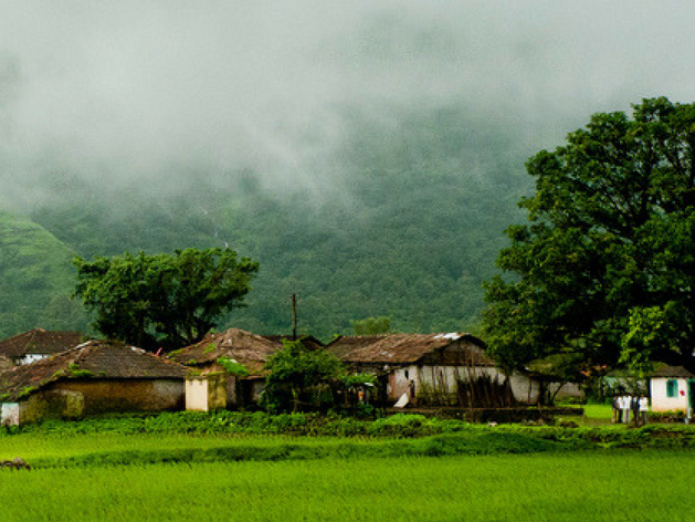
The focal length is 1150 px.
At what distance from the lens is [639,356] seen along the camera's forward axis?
3629 cm

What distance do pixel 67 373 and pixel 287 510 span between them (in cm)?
3789

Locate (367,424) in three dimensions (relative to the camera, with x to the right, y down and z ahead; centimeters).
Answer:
(80, 675, 4795)

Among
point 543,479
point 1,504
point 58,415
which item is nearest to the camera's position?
point 1,504

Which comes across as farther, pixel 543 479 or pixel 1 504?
pixel 543 479

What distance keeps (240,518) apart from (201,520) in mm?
748

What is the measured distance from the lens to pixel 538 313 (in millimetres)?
39163

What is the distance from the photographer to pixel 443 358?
61.1 meters

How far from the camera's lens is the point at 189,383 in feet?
205

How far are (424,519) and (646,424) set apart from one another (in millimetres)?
35777

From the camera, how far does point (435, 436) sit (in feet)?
129

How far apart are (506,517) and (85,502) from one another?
8.22 meters

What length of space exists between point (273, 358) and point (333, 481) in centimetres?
2996

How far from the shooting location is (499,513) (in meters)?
21.2

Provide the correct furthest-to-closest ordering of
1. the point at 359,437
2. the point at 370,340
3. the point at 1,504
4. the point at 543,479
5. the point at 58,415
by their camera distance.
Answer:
the point at 370,340 > the point at 58,415 > the point at 359,437 > the point at 543,479 > the point at 1,504

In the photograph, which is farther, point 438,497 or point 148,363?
point 148,363

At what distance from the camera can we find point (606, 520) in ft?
67.2

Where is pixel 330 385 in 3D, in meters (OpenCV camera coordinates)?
(-0.82, 6.05, 56.20)

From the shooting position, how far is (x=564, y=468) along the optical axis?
30818mm

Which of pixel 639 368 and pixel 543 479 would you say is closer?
pixel 543 479

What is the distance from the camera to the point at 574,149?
41.1 m

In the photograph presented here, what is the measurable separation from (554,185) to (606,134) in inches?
98.7

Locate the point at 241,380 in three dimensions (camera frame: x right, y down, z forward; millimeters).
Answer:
(-5789, 6557, 62626)
